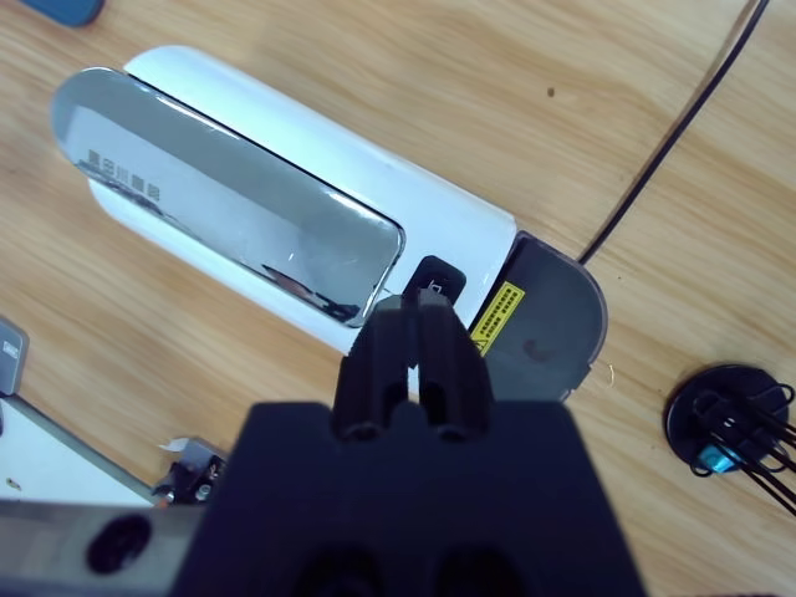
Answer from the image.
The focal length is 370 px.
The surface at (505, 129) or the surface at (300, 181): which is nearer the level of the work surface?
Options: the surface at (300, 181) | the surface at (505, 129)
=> the surface at (505, 129)
